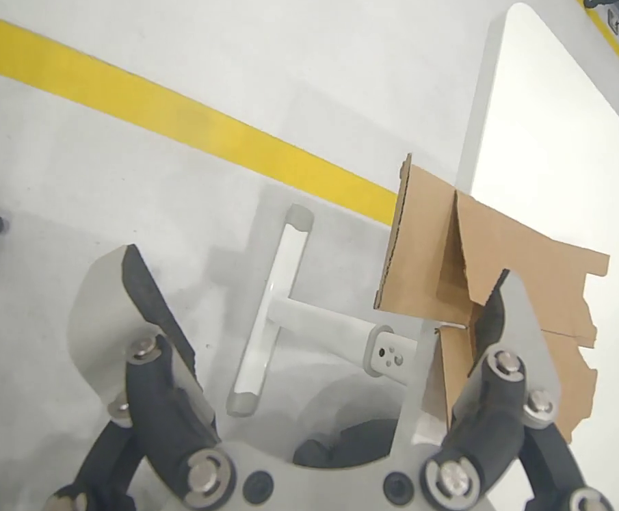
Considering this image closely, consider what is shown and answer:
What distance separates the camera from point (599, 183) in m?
0.275

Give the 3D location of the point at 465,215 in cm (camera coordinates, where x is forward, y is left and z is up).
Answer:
(18.7, -9.2, 2.4)

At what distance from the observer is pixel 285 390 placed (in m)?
0.768

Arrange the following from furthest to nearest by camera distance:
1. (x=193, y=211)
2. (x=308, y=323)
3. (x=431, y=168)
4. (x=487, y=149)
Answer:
1. (x=431, y=168)
2. (x=193, y=211)
3. (x=308, y=323)
4. (x=487, y=149)

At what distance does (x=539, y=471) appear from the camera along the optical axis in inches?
2.76

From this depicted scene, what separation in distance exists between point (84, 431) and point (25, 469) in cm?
11.0

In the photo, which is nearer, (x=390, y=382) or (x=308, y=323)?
(x=308, y=323)

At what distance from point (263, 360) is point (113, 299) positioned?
0.684 m

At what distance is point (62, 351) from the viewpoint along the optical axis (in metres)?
0.598

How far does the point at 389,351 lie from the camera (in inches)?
14.44

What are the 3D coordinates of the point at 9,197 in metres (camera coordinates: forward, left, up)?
(0.577, 0.524, 0.102)

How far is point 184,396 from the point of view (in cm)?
7.8

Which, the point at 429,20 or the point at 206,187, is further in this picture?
the point at 429,20

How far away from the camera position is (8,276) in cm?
57.0

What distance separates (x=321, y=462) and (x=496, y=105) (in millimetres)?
757

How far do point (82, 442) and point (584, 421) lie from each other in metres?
0.773

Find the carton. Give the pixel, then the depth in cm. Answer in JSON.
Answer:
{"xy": [529, 260], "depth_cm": 20.8}

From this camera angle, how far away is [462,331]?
192 mm
